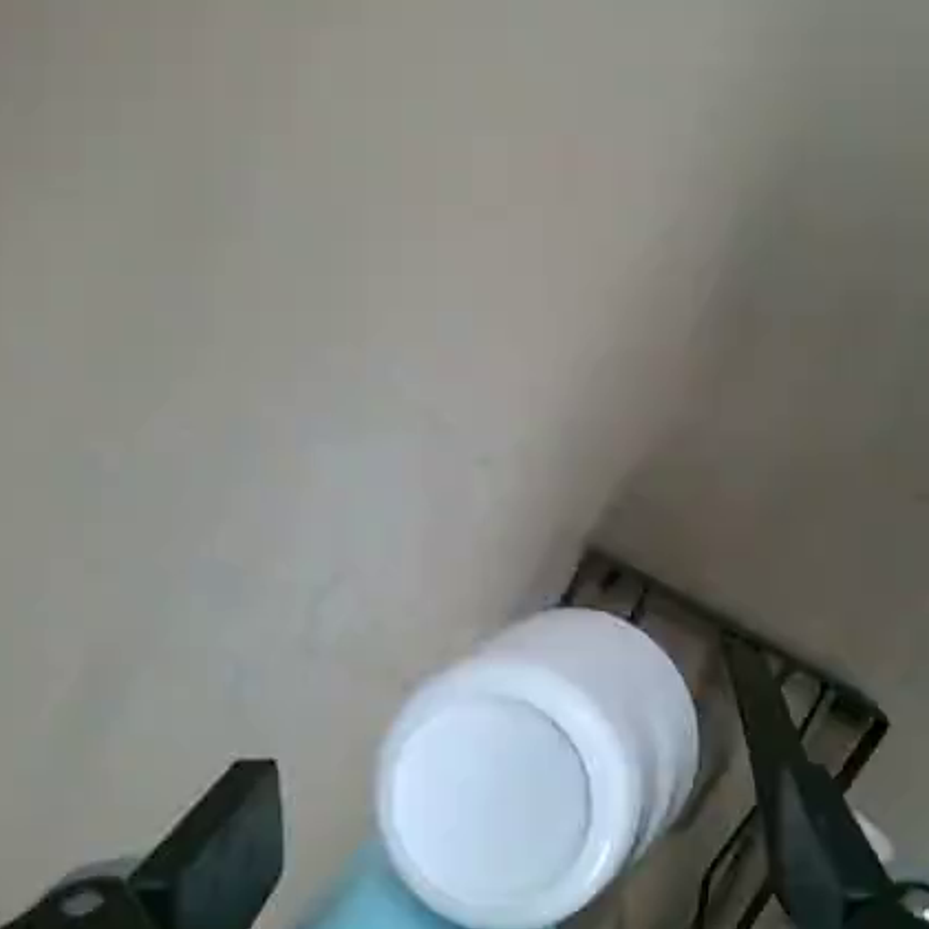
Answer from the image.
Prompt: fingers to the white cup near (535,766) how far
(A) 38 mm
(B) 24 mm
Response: B

